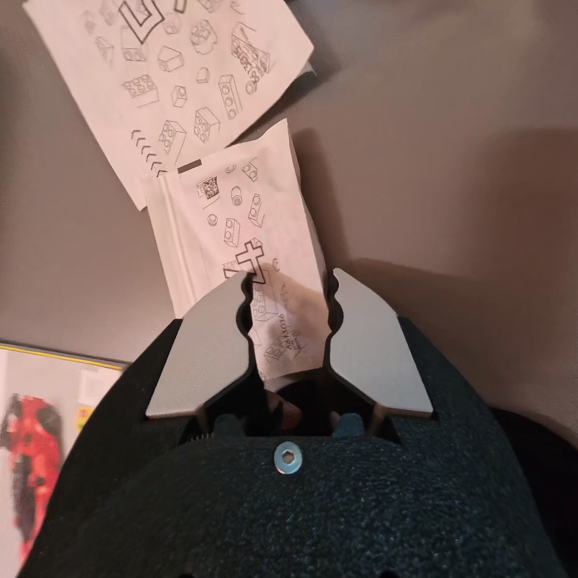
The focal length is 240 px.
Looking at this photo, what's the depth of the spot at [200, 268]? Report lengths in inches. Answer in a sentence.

The spot at [200, 268] appears at a camera distance of 6.1 in.

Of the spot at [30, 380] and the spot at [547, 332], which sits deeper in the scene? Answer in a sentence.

Depth comparison of the spot at [30, 380] and the spot at [547, 332]: the farther is the spot at [30, 380].

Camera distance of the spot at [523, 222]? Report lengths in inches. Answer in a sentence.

From the viewpoint of this photo, the spot at [523, 222] is 5.2 in away.

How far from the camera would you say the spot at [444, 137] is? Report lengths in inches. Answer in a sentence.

From the look of it, the spot at [444, 137] is 5.4 in from the camera.

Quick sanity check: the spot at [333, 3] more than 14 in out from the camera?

no

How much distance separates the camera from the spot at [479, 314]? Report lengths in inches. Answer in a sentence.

The distance from the camera to the spot at [479, 314] is 5.4 in.

